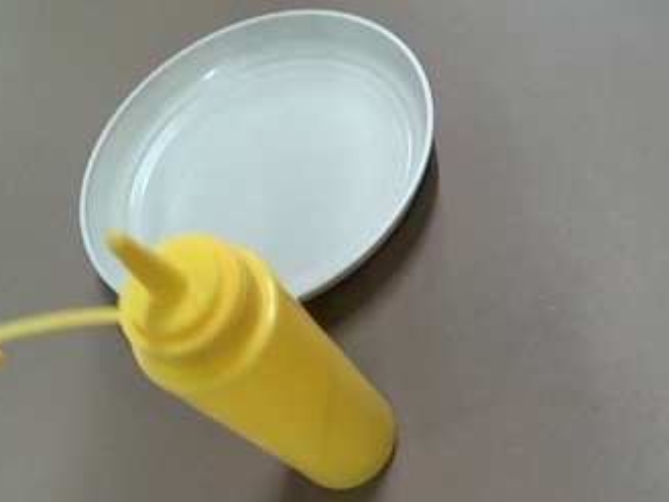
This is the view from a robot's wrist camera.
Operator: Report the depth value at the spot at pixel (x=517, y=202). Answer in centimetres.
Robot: 38.0 cm.
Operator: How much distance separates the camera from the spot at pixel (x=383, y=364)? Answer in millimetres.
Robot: 357 mm.
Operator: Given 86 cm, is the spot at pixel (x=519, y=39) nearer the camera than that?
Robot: Yes.
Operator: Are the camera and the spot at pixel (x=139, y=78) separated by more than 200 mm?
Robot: Yes.
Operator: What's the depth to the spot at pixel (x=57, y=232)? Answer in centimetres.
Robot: 47.5 cm.
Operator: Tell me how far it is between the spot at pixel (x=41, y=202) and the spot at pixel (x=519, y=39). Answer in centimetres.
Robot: 29.5 cm.
